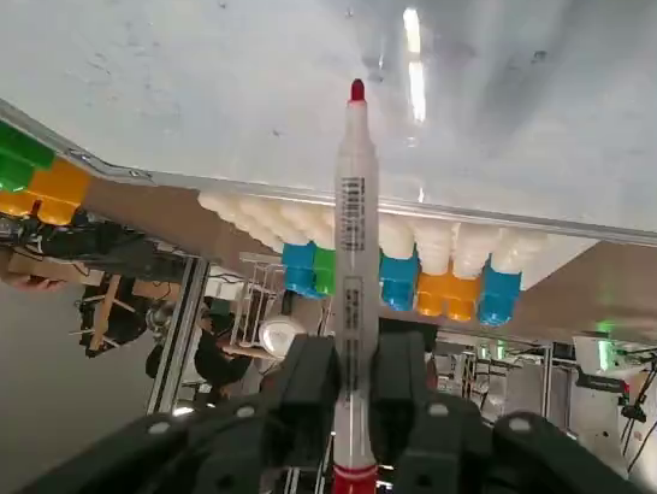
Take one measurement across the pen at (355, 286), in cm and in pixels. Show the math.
Real span ≈ 1.1 cm
Edges: (336, 286), (378, 286)
Span in the image = 378 - 336 = 42 px
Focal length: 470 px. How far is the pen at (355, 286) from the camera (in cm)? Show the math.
Distance from the camera = focal length × real span / span in the image = 470 × 1.1 / 42 = 12.3 cm
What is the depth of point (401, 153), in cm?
22.6
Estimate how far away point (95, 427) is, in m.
3.831
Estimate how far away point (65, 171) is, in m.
0.432
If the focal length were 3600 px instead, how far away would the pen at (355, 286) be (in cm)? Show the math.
Distance from the camera = focal length × real span / span in the image = 3600 × 1.1 / 42 = 94.3 cm
